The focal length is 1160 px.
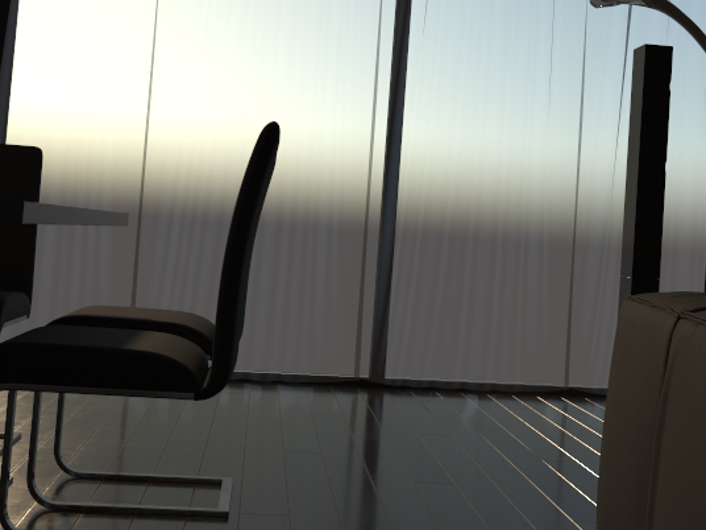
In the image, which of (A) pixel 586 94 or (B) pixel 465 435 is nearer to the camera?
(B) pixel 465 435

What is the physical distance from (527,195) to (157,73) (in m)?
1.96

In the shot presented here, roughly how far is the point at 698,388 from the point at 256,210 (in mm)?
1072

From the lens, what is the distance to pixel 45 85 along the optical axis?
5487mm

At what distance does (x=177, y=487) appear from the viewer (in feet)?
11.0

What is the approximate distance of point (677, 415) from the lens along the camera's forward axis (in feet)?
5.58

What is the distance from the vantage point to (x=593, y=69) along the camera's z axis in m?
5.93

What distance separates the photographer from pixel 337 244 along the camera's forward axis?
5757 millimetres

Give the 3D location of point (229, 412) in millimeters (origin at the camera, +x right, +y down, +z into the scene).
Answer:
(-493, 586, 4759)

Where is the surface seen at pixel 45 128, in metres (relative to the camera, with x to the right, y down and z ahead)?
(-1.44, -0.64, 5.46)

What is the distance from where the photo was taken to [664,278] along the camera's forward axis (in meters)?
6.03

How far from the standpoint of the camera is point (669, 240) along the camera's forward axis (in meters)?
6.04

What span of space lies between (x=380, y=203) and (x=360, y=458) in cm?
207

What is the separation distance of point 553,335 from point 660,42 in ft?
5.36

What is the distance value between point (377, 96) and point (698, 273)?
6.45 ft

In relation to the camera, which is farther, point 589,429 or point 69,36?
point 69,36

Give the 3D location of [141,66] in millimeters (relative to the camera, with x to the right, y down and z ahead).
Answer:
(-1012, -951, 5552)

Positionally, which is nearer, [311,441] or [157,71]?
[311,441]

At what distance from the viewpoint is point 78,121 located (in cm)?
550

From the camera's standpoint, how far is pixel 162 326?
302 centimetres

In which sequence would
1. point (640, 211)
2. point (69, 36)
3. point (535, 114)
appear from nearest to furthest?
point (640, 211) < point (69, 36) < point (535, 114)

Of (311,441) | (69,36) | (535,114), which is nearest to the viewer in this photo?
(311,441)

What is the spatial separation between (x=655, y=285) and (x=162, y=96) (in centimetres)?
331
